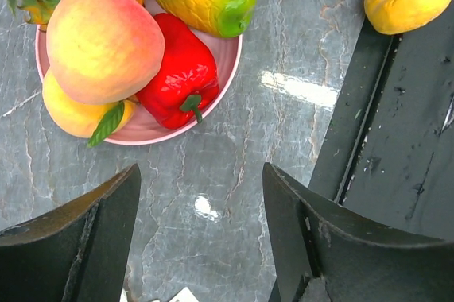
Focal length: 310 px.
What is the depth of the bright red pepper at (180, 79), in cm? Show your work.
Actual size ≈ 8.3 cm
Opposite edges: (169, 128), (191, 32)
Size in pixels = √((191 - 169)² + (128 - 32)²) = 98 px
Depth = focal length · actual size / size in pixels = 310 · 8.3 / 98 = 26.3 cm
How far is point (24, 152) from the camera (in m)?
0.326
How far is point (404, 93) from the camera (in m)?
0.292
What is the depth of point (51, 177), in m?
0.321
